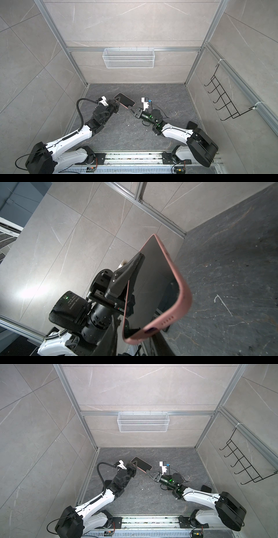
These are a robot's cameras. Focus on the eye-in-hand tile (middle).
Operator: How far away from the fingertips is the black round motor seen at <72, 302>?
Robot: around 0.16 meters
